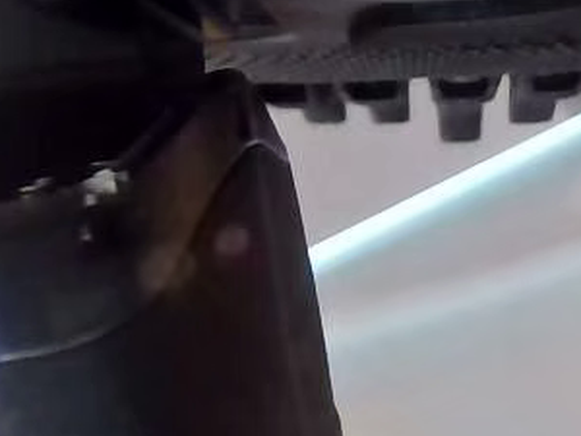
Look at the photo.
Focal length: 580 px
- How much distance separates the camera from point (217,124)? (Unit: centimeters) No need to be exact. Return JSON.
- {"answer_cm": 7}
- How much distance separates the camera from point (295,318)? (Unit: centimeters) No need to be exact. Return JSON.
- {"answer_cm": 8}
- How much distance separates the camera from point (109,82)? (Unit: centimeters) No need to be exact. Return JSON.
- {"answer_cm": 7}
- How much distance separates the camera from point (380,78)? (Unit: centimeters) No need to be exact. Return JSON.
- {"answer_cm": 8}
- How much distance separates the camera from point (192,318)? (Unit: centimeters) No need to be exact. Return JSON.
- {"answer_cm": 6}
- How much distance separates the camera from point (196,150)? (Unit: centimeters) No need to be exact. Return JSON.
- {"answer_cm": 6}
